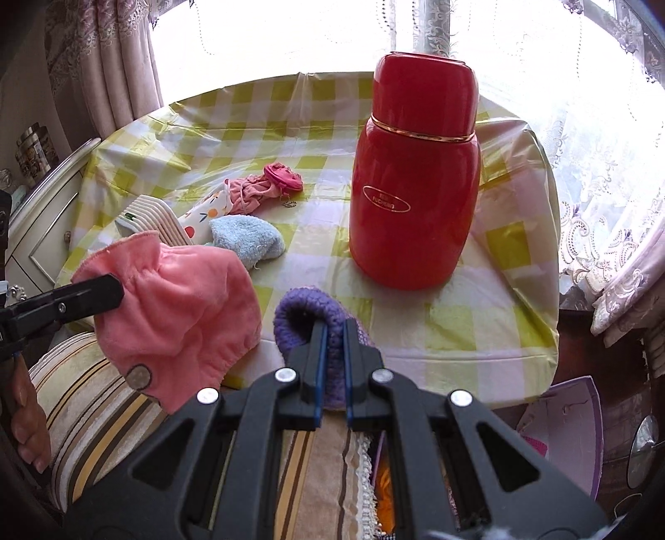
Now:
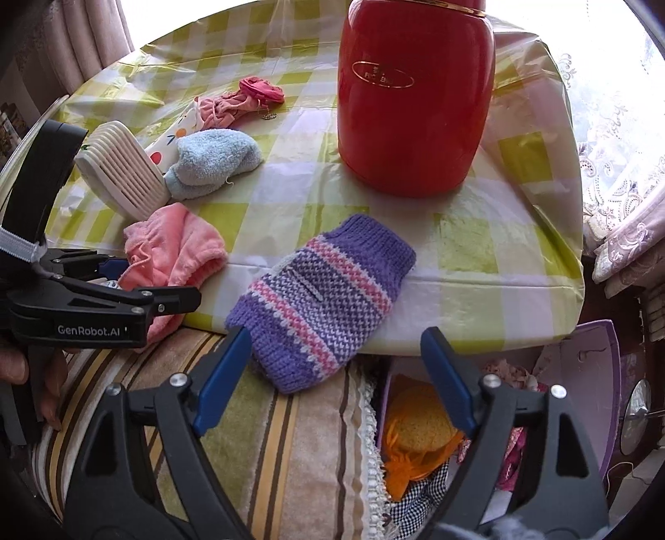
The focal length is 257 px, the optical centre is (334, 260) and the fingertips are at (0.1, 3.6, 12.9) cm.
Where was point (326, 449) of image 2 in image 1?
[331, 479]
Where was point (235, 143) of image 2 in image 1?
[263, 234]
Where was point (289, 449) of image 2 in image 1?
[303, 478]
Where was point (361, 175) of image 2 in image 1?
[368, 273]
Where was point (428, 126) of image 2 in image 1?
[420, 240]
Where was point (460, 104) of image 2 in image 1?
[448, 220]
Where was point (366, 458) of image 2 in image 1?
[362, 491]
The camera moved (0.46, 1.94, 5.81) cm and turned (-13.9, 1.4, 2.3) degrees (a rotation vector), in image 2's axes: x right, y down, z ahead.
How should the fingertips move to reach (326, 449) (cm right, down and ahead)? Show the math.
In image 1: (331, 479)
Lens distortion: too large to triangulate
Estimated depth ≈ 11.9 cm
Right of the camera ≈ -0.5 cm
Down from the camera ≈ 10.9 cm
From the fingertips = (right, down, depth) - fingertips = (-0.5, 10.9, 11.9) - (0.1, 3.6, 12.9) = (-0.6, 7.3, -1.0) cm
Would the fingertips close on that exact spot? no
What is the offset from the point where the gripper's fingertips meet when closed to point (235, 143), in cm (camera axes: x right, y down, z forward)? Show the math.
In image 1: (263, 234)
Lens distortion: too large to triangulate
Estimated depth ≈ 23.1 cm
Right of the camera ≈ -10.2 cm
Down from the camera ≈ -12.0 cm
From the fingertips = (right, down, depth) - fingertips = (-10.2, -12.0, 23.1) - (0.1, 3.6, 12.9) = (-10.3, -15.6, 10.2) cm
Would the fingertips close on that exact spot? no
